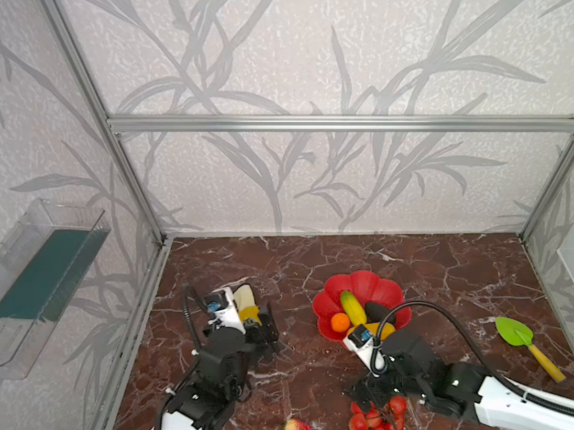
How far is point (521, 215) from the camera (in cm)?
122.6
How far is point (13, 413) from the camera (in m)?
0.712
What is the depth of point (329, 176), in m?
1.118
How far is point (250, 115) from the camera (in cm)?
96.5
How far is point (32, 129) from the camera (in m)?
0.749
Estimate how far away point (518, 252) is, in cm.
120.3
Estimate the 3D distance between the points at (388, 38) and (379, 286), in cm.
59.7
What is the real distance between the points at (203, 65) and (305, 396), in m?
0.799
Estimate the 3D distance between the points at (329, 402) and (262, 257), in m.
0.500
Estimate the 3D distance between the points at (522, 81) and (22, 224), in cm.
110.9
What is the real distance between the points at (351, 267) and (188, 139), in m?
0.573
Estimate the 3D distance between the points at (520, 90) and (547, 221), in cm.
43.6
